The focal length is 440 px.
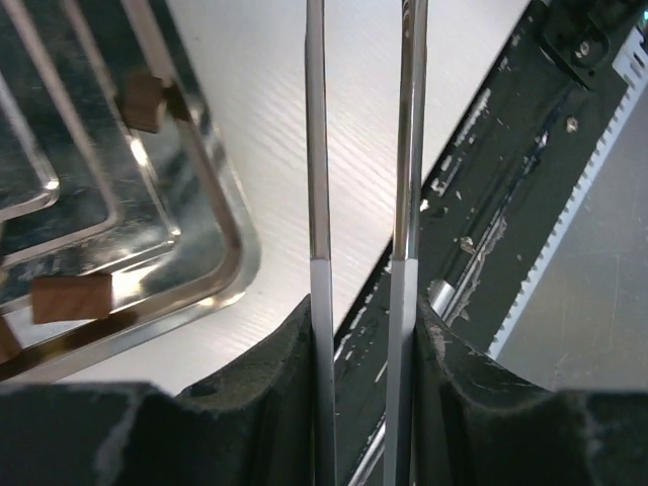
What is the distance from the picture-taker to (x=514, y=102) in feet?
1.008

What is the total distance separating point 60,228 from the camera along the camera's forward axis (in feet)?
0.791

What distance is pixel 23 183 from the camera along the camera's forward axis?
23.3 cm

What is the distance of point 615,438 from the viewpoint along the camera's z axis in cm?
2.9

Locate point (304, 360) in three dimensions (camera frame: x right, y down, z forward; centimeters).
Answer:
(-0.4, 2.4, 8.8)

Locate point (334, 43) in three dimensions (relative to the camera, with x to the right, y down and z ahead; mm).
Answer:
(7, -121, 266)

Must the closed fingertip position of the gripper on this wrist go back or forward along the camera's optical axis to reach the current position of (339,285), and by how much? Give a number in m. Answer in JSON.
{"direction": "forward", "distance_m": 0.143}

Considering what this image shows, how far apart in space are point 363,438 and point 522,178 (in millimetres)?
226

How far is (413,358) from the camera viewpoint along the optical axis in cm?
10.2

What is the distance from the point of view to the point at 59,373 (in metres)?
0.246

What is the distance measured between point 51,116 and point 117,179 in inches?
1.62

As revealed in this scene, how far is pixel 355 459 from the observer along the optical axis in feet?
1.023

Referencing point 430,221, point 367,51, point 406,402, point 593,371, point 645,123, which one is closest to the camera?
point 406,402

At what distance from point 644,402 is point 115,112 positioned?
260mm

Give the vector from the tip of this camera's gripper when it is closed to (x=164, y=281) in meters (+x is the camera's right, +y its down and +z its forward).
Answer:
(-0.104, 0.003, 0.111)

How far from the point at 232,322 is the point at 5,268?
117 millimetres

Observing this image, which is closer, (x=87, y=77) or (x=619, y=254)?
(x=87, y=77)

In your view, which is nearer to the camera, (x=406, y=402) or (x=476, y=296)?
(x=406, y=402)

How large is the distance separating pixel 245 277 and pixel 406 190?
6.68 inches

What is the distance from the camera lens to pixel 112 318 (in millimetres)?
254

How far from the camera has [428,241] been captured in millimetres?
305

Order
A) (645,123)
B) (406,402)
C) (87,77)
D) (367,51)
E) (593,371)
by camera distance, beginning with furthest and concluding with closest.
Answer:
(593,371), (645,123), (367,51), (87,77), (406,402)

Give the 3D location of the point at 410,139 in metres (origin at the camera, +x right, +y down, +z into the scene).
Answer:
(0.022, -0.027, 0.111)

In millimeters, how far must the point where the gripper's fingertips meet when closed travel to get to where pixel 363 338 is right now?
160

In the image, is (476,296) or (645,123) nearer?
(476,296)

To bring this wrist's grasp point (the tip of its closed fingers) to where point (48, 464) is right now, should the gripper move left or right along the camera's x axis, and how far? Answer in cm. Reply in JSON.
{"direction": "left", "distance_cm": 3.4}

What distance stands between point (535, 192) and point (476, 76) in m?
0.100
